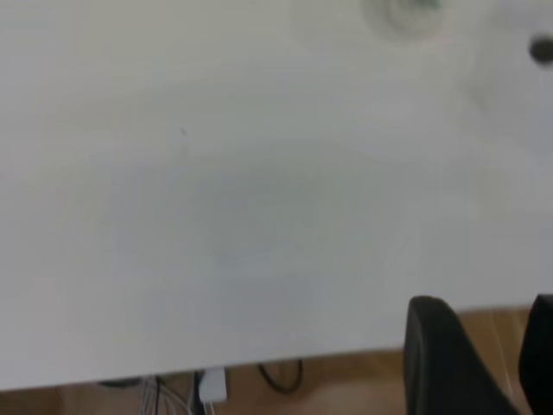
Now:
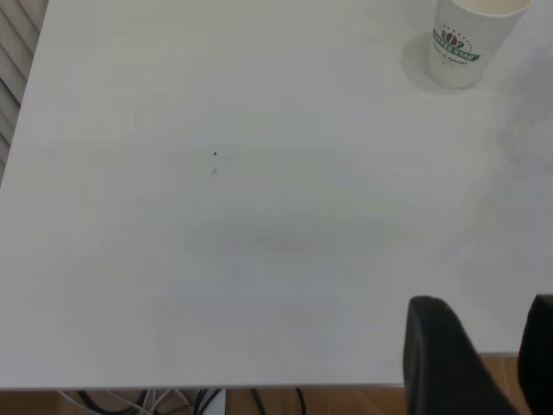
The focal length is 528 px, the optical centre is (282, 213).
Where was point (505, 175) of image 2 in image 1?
[469, 124]
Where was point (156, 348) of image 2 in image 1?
[150, 341]
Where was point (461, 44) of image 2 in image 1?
out of view
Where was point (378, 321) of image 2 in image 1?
[361, 285]
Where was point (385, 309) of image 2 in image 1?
[367, 273]
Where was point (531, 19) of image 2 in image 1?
out of view
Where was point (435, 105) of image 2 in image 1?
[395, 59]
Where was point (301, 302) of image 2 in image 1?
[285, 276]
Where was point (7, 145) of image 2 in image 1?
out of view
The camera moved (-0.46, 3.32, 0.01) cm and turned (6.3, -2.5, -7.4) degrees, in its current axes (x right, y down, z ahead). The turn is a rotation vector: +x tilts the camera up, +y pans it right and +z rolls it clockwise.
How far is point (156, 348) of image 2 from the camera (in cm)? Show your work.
Same point in image 1: (150, 341)
Lens distortion: small
Corrected for the turn = (150, 341) rotated by (-6.3, 2.5, 7.4) degrees = (151, 385)
Disparity in y = 385 − 348 = 37 px
Pixels from centre = 385 − 213 = 172 px
Depth = (focal length × move down − pixels from centre × move ahead) / disparity = (528 × 3.32 − 172 × 0.01) / 37 = (1752.96 − 1.72) / 37 = 1751.24 / 37 = 47.3 cm
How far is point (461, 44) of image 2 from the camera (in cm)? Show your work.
Same point in image 1: out of view, so can't triangulate
Depth ≈ 52.1 cm
